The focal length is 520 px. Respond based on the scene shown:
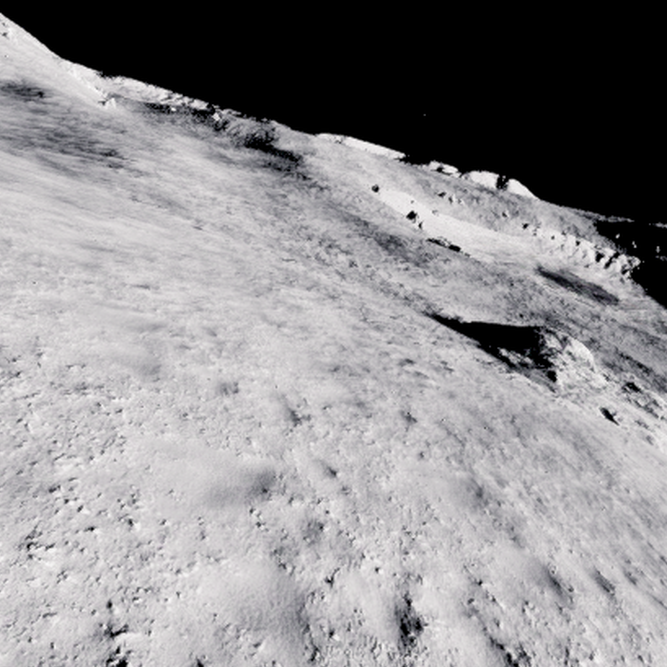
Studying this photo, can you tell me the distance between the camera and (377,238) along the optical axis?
7477cm

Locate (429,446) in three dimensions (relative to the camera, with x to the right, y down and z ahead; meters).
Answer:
(1.66, 2.03, 9.39)

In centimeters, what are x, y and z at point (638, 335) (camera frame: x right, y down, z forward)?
(3253, 52, 6108)

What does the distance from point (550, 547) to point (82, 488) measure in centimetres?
657

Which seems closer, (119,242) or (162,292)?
(162,292)

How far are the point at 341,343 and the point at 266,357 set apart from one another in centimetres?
432

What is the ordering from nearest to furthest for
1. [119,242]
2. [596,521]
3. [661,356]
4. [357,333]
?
[596,521], [119,242], [357,333], [661,356]

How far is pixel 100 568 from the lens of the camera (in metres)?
3.50

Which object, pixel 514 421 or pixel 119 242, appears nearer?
pixel 119 242

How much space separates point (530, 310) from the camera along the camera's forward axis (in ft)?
186

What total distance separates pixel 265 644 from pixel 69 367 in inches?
158

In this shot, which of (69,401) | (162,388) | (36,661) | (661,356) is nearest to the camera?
(36,661)

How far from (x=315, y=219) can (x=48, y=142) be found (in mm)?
37083

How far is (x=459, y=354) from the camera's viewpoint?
2190 cm

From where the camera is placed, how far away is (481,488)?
862cm

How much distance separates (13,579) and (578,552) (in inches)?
304

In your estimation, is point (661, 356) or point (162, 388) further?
point (661, 356)

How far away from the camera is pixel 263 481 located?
5652mm

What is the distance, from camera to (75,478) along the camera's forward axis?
4.22m

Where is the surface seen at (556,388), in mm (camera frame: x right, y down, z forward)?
(9568, 2528, 23935)

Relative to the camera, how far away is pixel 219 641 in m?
3.44

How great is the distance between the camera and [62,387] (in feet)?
17.9

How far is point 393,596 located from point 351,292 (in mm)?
22325
